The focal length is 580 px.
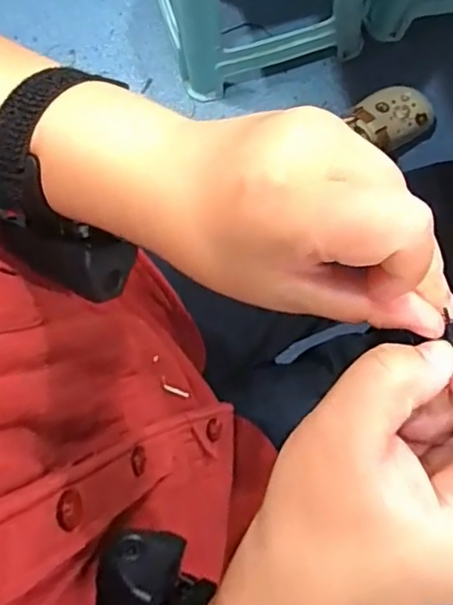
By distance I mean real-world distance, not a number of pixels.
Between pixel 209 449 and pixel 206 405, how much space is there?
0.078ft

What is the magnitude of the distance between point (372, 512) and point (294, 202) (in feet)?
0.313

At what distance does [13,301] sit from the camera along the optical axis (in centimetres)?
24.8

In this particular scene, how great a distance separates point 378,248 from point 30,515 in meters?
0.147

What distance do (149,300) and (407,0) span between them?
2.502 ft

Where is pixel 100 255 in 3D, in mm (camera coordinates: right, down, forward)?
(-61, -26, 292)

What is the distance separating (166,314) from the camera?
0.429 meters

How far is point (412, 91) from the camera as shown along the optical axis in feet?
3.054

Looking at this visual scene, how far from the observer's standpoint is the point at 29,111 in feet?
0.785

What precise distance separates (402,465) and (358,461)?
15mm

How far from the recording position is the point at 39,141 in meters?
0.239

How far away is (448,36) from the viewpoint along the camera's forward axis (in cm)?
91.6

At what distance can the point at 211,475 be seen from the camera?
0.380 m

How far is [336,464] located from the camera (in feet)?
0.644

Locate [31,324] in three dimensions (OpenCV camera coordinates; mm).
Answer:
(-78, 5, 253)

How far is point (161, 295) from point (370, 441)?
25.6 cm

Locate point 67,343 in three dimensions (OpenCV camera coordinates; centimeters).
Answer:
(-6.8, 1.4, 27.1)

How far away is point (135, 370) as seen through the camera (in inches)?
13.22
